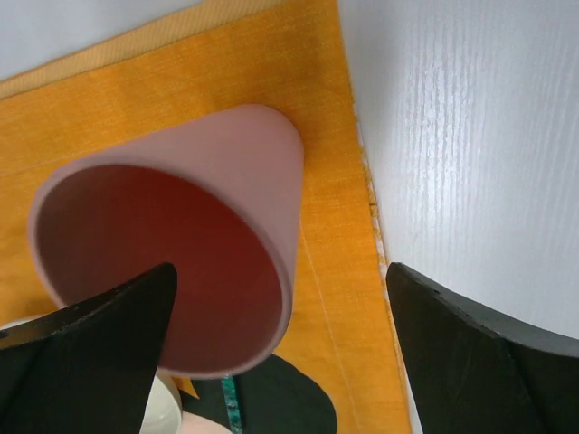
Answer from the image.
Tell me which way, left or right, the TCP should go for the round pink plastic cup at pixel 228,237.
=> Easy: left.
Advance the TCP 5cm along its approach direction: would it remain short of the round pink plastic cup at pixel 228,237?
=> No
